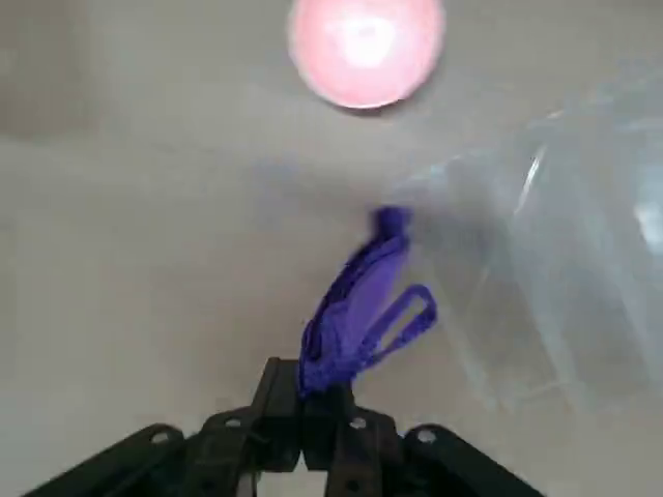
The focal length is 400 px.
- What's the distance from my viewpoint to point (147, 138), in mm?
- 470 millimetres.
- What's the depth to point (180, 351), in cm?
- 53.2 centimetres.
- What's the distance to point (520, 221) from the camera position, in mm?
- 444 millimetres.
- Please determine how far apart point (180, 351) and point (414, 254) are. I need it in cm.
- 33.2 centimetres.
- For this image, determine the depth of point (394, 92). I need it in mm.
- 400 millimetres.
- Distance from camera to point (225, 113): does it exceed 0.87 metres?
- No.
